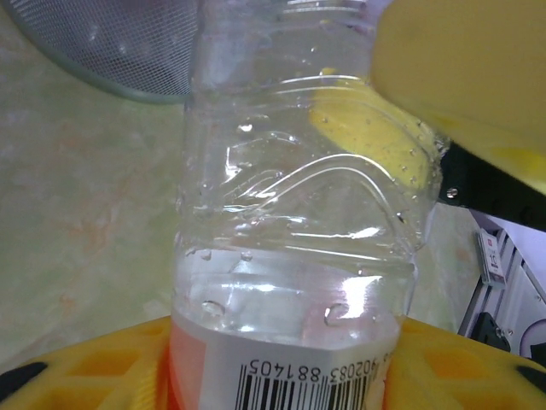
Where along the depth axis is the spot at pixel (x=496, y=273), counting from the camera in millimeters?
542
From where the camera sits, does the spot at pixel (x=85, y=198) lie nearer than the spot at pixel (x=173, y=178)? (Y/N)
Y.
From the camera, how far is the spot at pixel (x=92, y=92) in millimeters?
273
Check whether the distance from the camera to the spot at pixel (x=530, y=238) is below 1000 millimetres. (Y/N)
Y.
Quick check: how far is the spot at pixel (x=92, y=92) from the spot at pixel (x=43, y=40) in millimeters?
46
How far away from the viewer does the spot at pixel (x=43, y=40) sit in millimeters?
247
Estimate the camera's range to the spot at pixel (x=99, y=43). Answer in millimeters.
234
